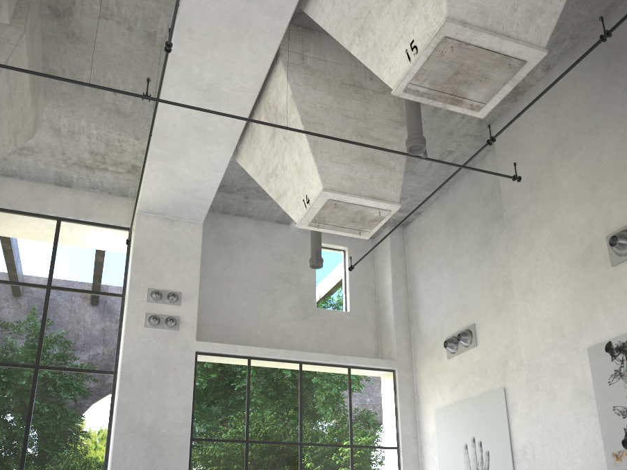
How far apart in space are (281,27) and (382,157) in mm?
2234

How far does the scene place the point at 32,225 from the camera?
86.9ft

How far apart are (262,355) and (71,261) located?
53.0 m

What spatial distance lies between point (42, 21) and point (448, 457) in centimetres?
1037

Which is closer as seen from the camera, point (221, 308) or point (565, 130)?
point (565, 130)

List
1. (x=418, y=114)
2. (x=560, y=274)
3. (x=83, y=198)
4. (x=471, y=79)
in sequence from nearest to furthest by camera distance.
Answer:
(x=471, y=79), (x=418, y=114), (x=560, y=274), (x=83, y=198)

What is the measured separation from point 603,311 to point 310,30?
5.90 m

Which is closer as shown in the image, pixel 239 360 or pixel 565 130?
pixel 565 130

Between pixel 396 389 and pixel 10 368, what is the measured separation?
17.8 meters

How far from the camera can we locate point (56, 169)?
12.9 meters

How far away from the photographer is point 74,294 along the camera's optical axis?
102 feet

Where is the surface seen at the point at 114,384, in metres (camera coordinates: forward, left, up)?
(12.00, 4.01, -3.01)

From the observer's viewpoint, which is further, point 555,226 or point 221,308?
point 221,308

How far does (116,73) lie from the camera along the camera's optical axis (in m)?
10.4

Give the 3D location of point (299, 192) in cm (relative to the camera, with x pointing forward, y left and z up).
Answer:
(913, 20, 61)

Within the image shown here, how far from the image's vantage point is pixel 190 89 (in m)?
9.65

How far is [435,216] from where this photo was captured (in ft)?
46.1

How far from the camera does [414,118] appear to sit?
7.35m

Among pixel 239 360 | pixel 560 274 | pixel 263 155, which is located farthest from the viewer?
pixel 239 360

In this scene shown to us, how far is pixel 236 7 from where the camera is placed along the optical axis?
27.2 feet

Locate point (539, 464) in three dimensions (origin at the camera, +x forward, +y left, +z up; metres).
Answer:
(8.87, -3.41, -3.45)

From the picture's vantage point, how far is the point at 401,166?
9123 mm

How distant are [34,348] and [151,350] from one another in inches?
662
